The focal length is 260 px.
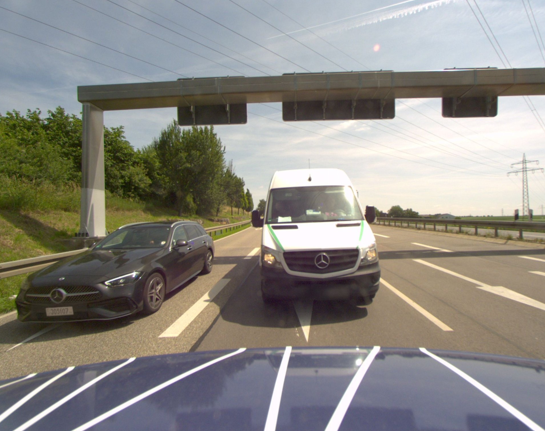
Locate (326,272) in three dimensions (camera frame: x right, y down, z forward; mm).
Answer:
(760, 786, 3567)

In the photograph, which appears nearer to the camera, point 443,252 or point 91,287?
point 91,287

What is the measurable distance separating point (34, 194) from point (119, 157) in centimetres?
825

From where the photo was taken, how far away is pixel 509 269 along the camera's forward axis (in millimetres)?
6593

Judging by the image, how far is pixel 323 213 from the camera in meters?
5.95

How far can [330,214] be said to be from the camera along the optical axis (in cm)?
565

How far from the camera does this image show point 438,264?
7569 mm

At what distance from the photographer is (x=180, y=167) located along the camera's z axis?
2049 cm

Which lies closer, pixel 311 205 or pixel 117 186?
pixel 311 205

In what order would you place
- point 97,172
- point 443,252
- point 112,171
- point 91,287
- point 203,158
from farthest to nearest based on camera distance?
1. point 203,158
2. point 112,171
3. point 97,172
4. point 443,252
5. point 91,287

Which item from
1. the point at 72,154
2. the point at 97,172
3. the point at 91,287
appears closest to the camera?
the point at 91,287

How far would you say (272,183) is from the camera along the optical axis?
18.3 ft

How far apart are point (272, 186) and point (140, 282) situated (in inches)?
115

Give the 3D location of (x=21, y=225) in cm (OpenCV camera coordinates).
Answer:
(-891, 35, 995)

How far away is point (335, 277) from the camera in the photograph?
3632 millimetres

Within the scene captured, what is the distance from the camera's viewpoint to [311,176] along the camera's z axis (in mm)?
5519

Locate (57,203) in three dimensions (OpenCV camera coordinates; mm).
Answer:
(-9524, -543, 12299)

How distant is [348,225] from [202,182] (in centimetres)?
2041

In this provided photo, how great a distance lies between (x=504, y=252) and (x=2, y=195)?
1883 cm

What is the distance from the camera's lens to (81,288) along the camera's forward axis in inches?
153

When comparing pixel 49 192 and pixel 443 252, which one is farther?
pixel 49 192

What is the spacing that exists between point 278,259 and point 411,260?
21.2 ft

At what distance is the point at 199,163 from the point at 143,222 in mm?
6930
